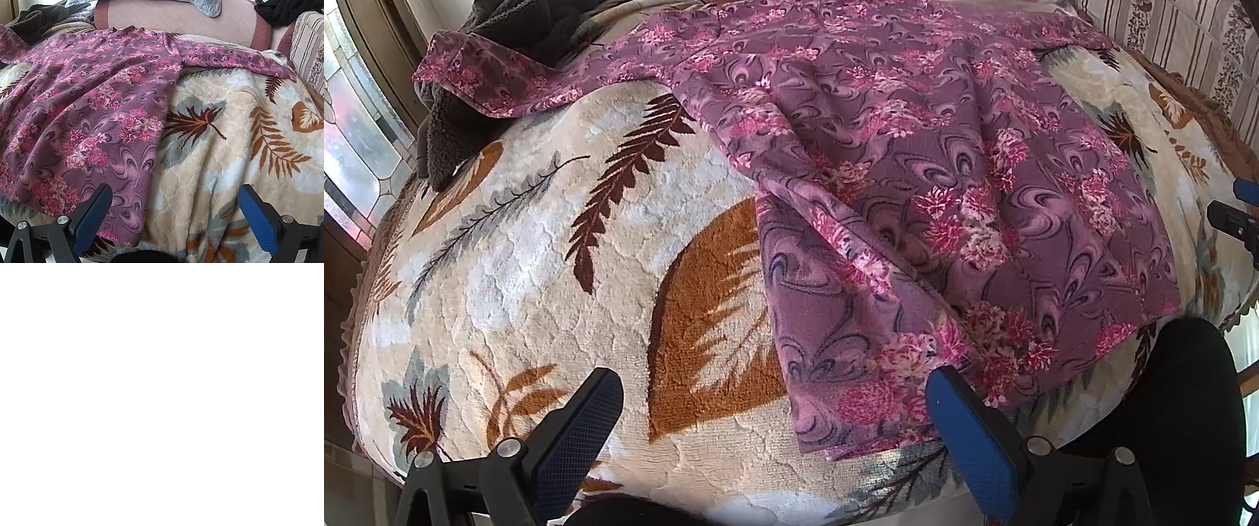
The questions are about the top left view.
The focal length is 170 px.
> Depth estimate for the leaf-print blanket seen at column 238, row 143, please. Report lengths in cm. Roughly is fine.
19
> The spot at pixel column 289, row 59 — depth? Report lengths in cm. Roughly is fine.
50
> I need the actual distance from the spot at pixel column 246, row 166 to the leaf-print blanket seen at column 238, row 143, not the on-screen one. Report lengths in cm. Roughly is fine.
3
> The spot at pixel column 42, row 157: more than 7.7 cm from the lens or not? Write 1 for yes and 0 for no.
1
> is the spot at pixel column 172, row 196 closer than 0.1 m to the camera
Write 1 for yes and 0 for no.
0
